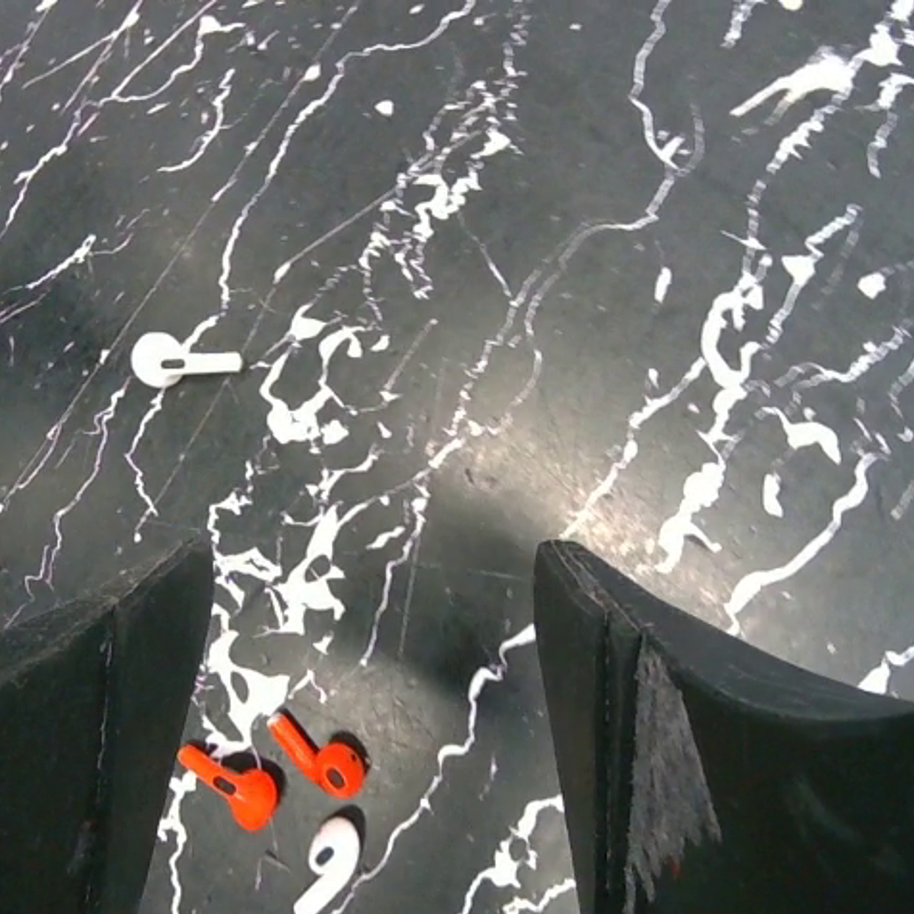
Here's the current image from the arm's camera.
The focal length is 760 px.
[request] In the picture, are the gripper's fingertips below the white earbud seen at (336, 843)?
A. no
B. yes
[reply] A
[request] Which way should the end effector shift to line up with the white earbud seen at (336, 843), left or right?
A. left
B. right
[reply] A
